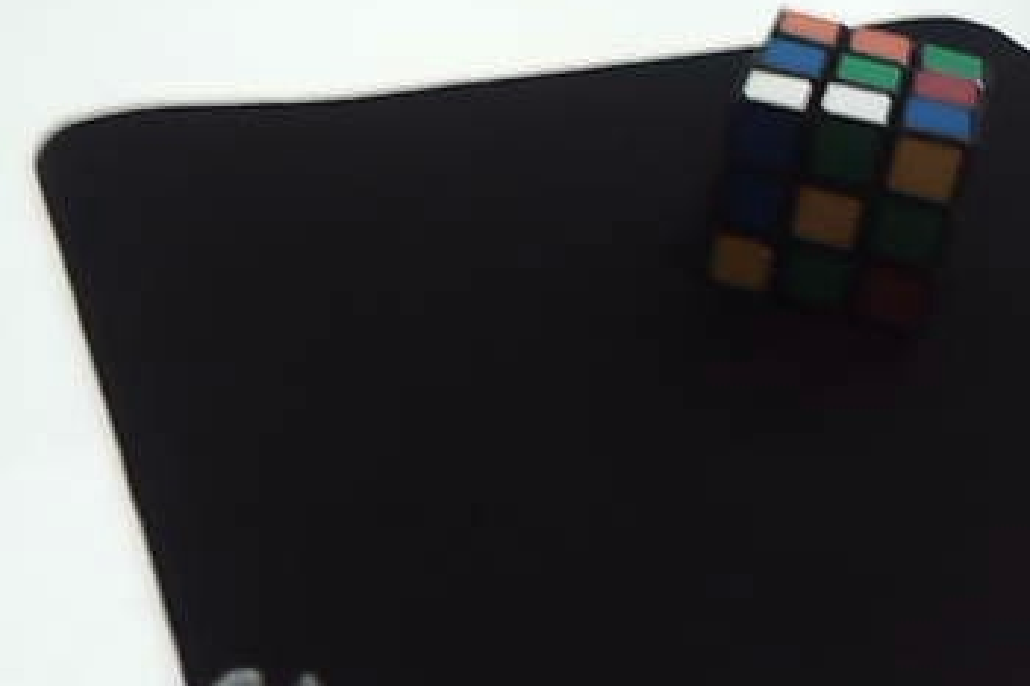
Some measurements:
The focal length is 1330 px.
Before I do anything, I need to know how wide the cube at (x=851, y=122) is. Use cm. 5.6 cm
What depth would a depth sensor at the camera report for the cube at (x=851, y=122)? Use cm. 33.2 cm
